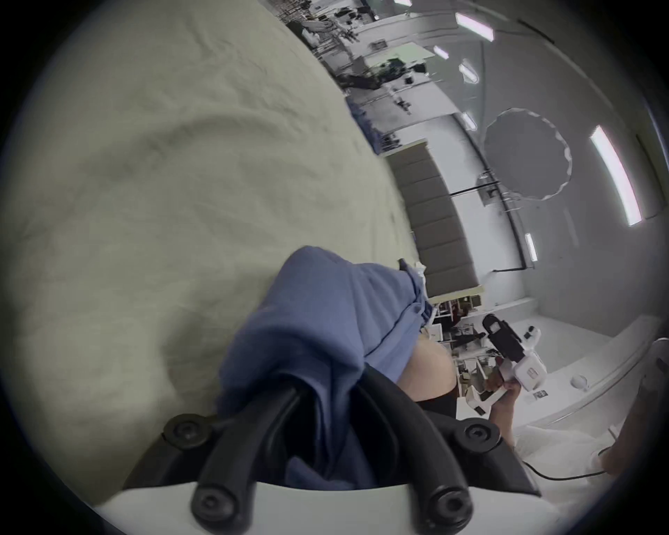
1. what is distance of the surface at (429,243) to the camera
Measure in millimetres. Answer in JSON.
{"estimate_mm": 1196}
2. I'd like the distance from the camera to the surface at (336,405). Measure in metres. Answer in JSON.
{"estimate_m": 0.080}
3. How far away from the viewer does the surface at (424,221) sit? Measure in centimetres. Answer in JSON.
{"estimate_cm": 121.8}
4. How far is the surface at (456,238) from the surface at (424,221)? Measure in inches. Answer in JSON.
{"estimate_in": 9.6}
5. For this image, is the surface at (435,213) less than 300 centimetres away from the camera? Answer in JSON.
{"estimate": true}
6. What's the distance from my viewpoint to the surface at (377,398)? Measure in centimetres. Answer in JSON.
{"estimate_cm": 6.6}
